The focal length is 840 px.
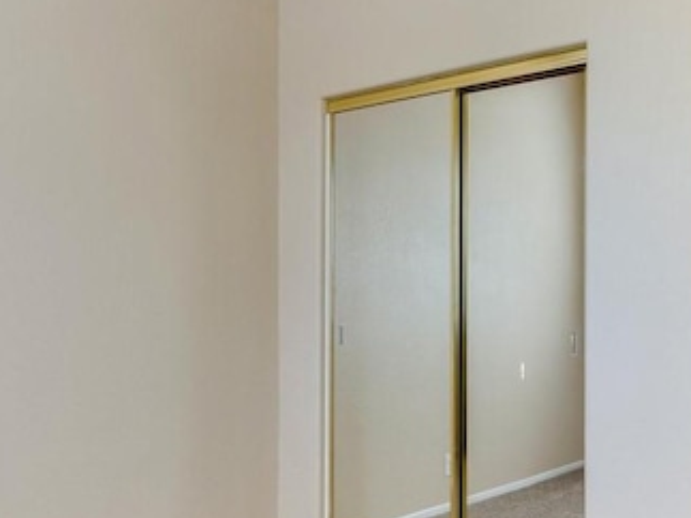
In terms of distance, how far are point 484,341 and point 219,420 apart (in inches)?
43.5

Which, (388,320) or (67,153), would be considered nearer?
(67,153)

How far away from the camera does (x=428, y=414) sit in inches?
130

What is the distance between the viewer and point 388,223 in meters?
3.45

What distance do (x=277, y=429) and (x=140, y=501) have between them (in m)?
0.76

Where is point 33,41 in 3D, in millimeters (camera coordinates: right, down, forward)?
(-1036, -717, 2783)

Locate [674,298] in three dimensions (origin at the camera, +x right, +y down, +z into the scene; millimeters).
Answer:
(980, 122, 2564)

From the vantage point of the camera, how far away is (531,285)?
3.13m

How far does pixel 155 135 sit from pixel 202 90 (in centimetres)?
32

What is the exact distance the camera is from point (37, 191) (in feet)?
9.07

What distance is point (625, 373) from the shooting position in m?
2.66

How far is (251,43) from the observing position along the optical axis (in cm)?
359

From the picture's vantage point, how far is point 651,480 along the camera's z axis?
2594mm

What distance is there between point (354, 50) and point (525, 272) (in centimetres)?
114

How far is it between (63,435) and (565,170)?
1.96 m

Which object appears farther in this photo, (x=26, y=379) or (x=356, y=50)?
(x=356, y=50)

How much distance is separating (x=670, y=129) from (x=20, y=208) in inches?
80.6

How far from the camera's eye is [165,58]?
10.6 ft

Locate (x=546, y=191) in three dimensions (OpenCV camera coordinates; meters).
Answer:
(0.71, -0.24, 3.07)

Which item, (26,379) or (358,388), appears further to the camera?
(358,388)

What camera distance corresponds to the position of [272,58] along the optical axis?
12.1ft
